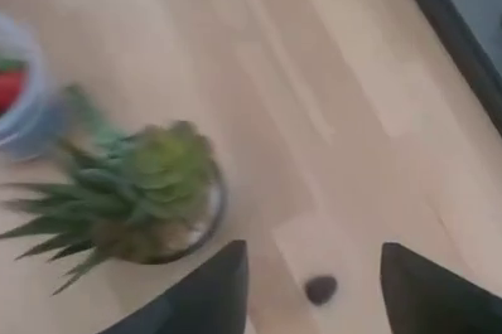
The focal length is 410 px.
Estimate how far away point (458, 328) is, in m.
0.069
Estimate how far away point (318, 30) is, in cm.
41.2
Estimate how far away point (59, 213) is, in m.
0.251
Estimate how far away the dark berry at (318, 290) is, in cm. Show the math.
Actual span ≈ 2.7 cm
Edge pixels: (304, 290), (336, 290)
Apparent span = 336 - 304 = 32 px
Depth = focal length * actual span / apparent span = 410 * 2.7 / 32 = 34.6 cm
